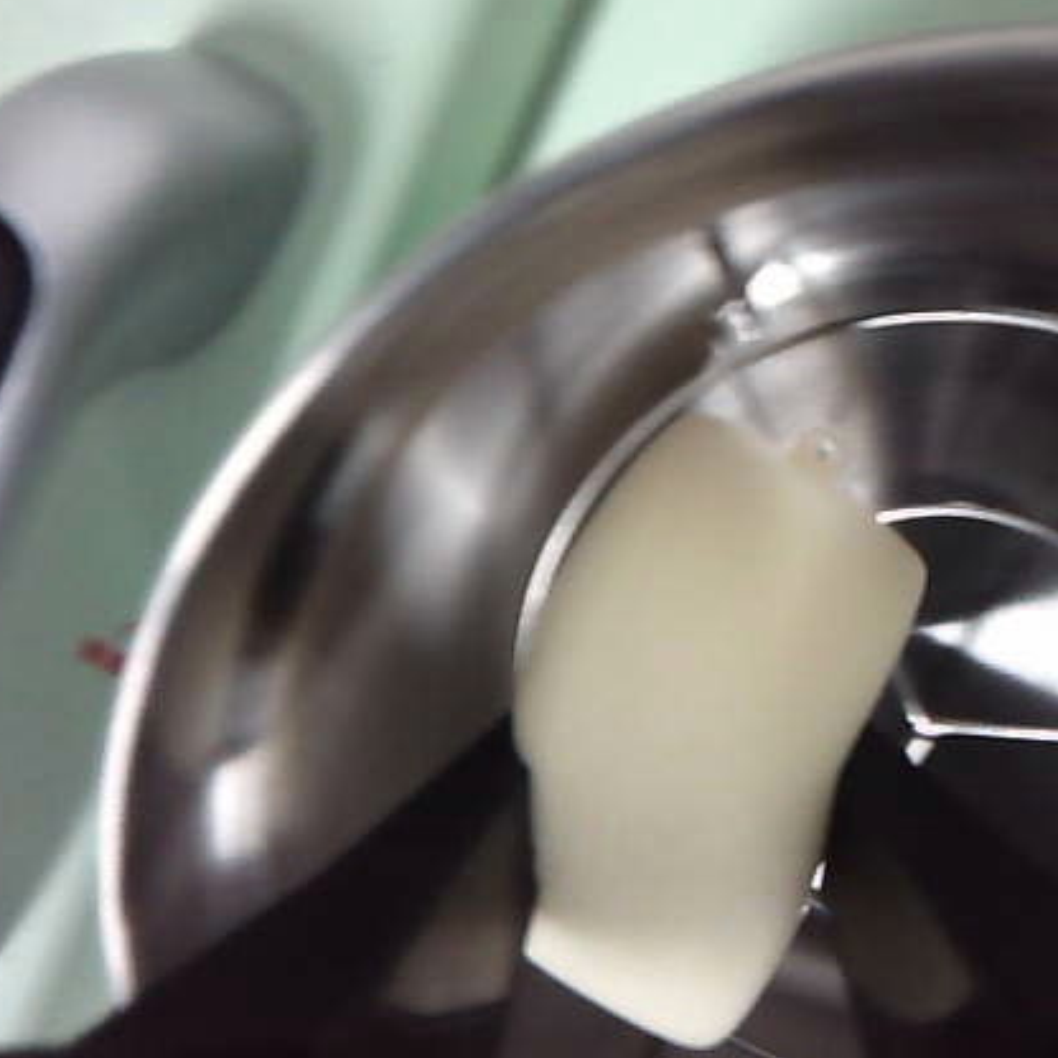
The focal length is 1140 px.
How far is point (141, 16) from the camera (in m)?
0.13
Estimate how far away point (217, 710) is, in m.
0.11
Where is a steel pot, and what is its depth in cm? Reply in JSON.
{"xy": [352, 548], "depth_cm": 12.5}
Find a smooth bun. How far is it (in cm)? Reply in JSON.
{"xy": [703, 754], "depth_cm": 10.0}
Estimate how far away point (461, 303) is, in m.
0.11
